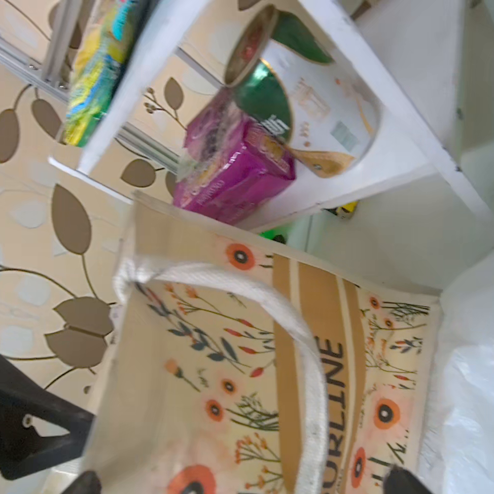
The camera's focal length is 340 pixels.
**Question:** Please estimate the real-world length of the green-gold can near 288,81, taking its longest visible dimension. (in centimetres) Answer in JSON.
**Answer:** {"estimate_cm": 12.0}

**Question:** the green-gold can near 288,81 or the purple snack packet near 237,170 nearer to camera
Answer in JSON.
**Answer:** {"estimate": "green-gold can"}

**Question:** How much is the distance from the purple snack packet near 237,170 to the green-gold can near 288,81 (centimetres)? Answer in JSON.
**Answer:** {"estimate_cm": 10.5}

